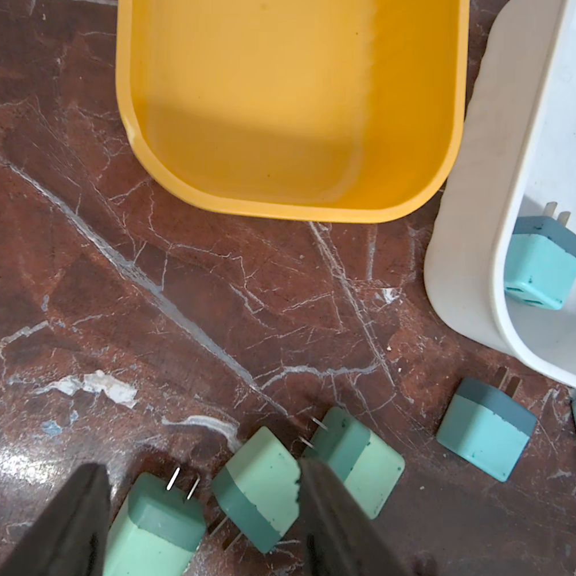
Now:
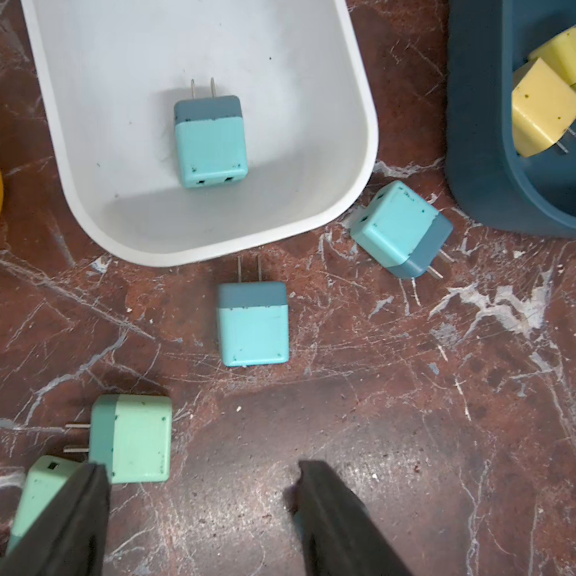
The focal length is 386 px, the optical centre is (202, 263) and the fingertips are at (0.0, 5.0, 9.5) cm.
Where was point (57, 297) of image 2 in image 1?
[343, 297]
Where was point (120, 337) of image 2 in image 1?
[370, 366]
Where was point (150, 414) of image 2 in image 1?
[391, 457]
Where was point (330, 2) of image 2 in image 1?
out of view
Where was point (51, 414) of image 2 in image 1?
[285, 394]
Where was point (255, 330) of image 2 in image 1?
[497, 441]
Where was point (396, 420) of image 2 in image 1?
[522, 573]
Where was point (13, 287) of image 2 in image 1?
[315, 264]
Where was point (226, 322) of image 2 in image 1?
[480, 419]
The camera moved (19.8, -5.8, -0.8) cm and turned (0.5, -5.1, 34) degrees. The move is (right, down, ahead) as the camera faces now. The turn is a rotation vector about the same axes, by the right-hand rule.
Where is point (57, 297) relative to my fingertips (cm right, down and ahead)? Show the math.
In image 1: (343, 297)
Lens distortion: small
Corrected for the turn = (343, 297) rotated by (-0.5, 5.1, -34) degrees = (377, 204)
Disparity in x = 377 - 57 = 320 px
Pixels from centre = 377 - 202 = 175 px
Depth = (focal length * move right - pixels from centre * move ahead) / disparity = (386 * 19.8 - 175 * (-0.8)) / 320 = (7642.8 - (-140)) / 320 = 7782.8 / 320 = 24.3 cm
Right of the camera = (x - centre x) * depth / focal length = (57 - 202) * 24.3 / 386 = -9.1 cm
Down from the camera = (y - centre y) * depth / focal length = (297 - 263) * 24.3 / 386 = 2.1 cm
Offset = (right, down, depth) - fingertips = (-9.1, 2.1, 24.3) - (0.0, 5.0, 9.5) = (-9.1, -2.9, 14.8) cm
If I closed now, would that point be between the fingertips? no
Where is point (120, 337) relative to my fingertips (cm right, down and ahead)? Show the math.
In image 1: (370, 366)
Lens distortion: small
Corrected for the turn = (370, 366) rotated by (-0.5, 5.1, -34) degrees = (443, 247)
Disparity in x = 443 - 120 = 323 px
Pixels from centre = 443 - 202 = 241 px
Depth = (focal length * move right - pixels from centre * move ahead) / disparity = (386 * 19.8 - 241 * (-0.8)) / 323 = (7642.8 - (-192.8)) / 323 = 7835.6 / 323 = 24.3 cm
Right of the camera: about -5.1 cm
Down from the camera: about 4.3 cm
Offset = (right, down, depth) - fingertips = (-5.1, 4.3, 24.3) - (0.0, 5.0, 9.5) = (-5.1, -0.7, 14.8) cm
If I closed now, would that point be between the fingertips? no
